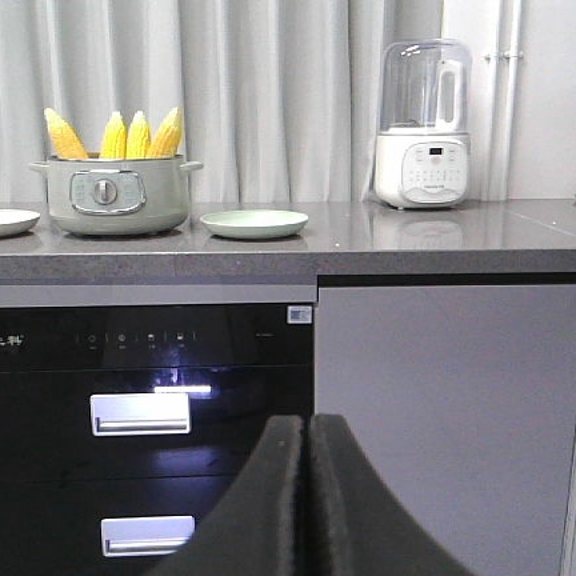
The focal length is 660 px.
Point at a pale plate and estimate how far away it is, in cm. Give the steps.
Position in the image: (259, 230)
Endpoints: (204, 224), (304, 224)
Size in pixels = 304 - 204 = 100 px
Physical size ≈ 17.5 cm
Distance from the camera = focal length * physical size / size in pixels = 660 * 17.5 / 100 = 115.5 cm
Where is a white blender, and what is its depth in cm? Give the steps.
Position in the image: (422, 140)
Endpoints: (420, 207), (422, 42)
Size in pixels = sqrt((422 - 420)^2 + (207 - 42)^2) = 165 px
Physical size ≈ 36.1 cm
Distance from the camera = focal length * physical size / size in pixels = 660 * 36.1 / 165 = 144.4 cm
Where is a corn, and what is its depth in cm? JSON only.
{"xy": [66, 140], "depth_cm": 118.3}
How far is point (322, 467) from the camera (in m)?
0.096
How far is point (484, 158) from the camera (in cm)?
165.6
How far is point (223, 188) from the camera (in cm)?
165.4
